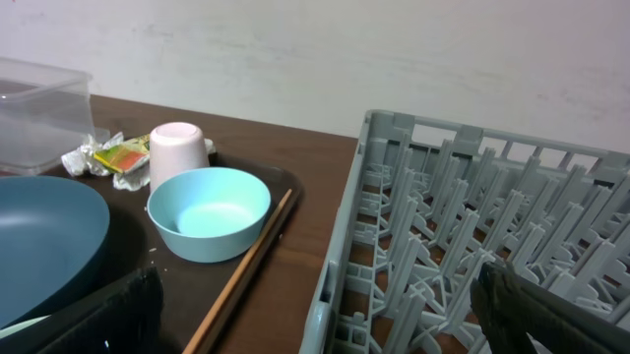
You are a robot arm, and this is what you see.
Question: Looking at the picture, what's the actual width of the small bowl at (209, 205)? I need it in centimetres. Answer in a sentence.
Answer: The estimated width of the small bowl at (209, 205) is 11.1 cm.

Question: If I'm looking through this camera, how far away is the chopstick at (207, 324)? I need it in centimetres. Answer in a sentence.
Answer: In camera coordinates, the chopstick at (207, 324) has a depth of 24.7 cm.

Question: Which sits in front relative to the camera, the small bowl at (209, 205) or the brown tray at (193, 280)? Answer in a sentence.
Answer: For the small bowl at (209, 205) versus the brown tray at (193, 280), closer to the camera is the brown tray.

